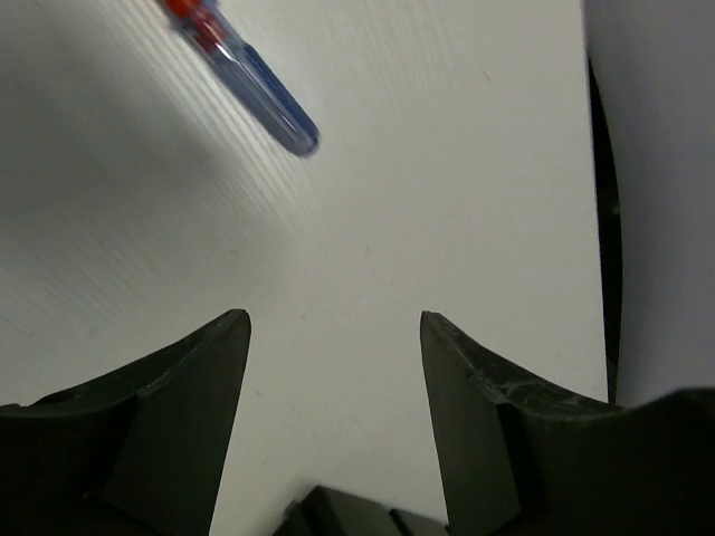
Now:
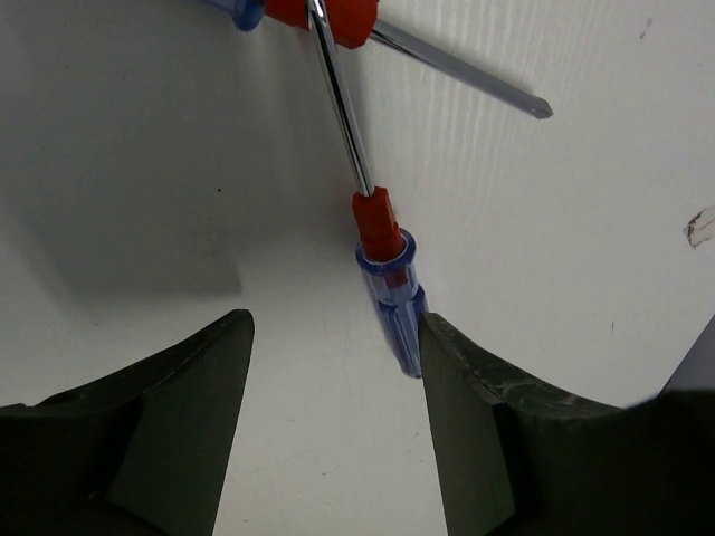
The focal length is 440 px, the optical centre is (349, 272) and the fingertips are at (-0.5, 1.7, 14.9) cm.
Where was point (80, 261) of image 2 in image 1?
out of view
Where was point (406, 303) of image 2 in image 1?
[239, 61]
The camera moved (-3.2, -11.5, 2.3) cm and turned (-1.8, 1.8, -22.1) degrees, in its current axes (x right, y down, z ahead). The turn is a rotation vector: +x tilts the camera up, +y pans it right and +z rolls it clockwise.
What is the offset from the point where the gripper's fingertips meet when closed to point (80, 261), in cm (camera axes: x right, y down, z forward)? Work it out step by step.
Match in image 1: out of view, so can't triangulate
Depth ≈ 13.7 cm
Right of the camera = (x - centre x) * depth / focal length = (80 - 349) * 13.7 / 440 = -8.4 cm
Down from the camera = (y - centre y) * depth / focal length = (261 - 272) * 13.7 / 440 = -0.3 cm
Offset = (right, down, depth) - fingertips = (-8.4, -0.3, 13.7) - (-0.5, 1.7, 14.9) = (-7.9, -2.0, -1.2) cm
Between the fingers? no
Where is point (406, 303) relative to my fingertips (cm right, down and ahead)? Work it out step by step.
Match in image 1: (239, 61)
Lens distortion: small
With the camera's turn undone = (239, 61) rotated by (1.8, -1.8, 22.1) degrees = (315, 14)
Parallax in y = 14 - 303 = -289 px
Pixels from centre = 14 - 272 = -258 px
Depth = (focal length * move down - pixels from centre * move ahead) / parallax = (440 * (-11.5) - (-258) * 2.3) / (-289) = (-5060 - (-593.4)) / (-289) = -4466.6 / (-289) = 15.5 cm
Right of the camera = (x - centre x) * depth / focal length = (406 - 349) * 15.5 / 440 = 2.0 cm
Down from the camera = (y - centre y) * depth / focal length = (303 - 272) * 15.5 / 440 = 1.1 cm
Offset = (right, down, depth) - fingertips = (2.0, 1.1, 15.5) - (-0.5, 1.7, 14.9) = (2.5, -0.6, 0.6) cm
Between the fingers? maybe
